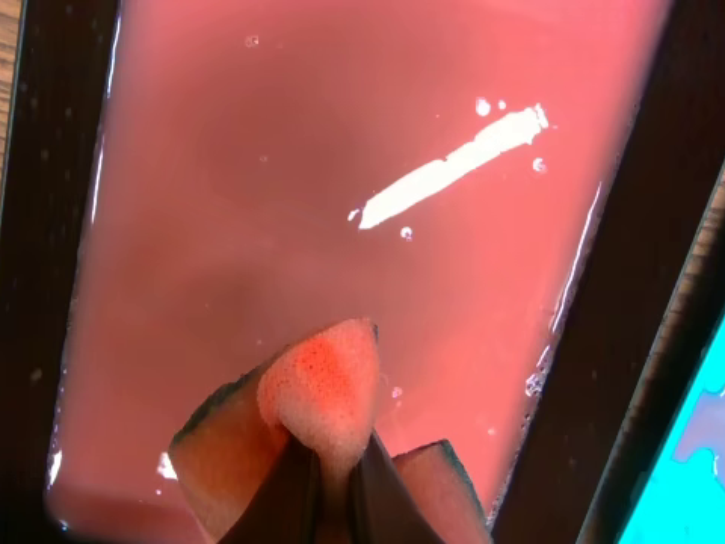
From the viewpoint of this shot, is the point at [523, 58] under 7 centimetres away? No.
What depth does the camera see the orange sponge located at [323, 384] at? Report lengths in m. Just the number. 0.098
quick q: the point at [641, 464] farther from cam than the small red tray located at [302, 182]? Yes.
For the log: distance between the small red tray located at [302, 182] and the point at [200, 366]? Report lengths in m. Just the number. 0.076
